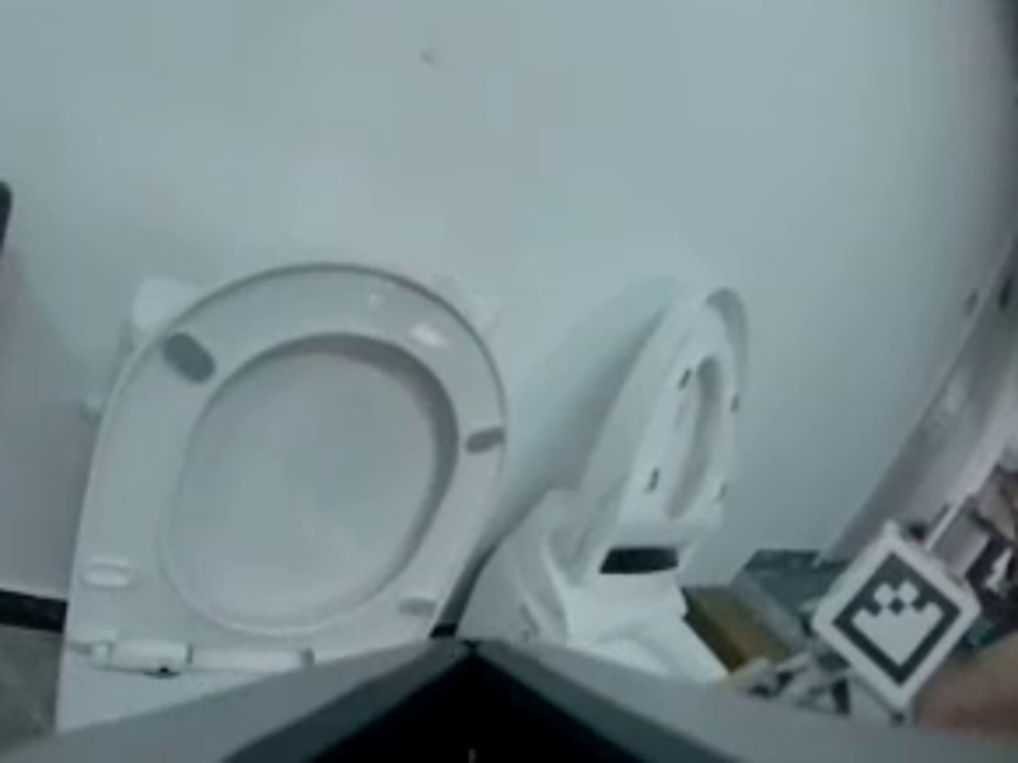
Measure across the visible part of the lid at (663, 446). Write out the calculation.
Physical size ≈ 47.6 cm
Opposite edges: (637, 554), (702, 292)
Apparent size = √((702 − 637)² + (554 − 292)²) = 270 px
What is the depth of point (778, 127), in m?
0.889
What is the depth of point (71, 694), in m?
0.372
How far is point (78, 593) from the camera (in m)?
0.364
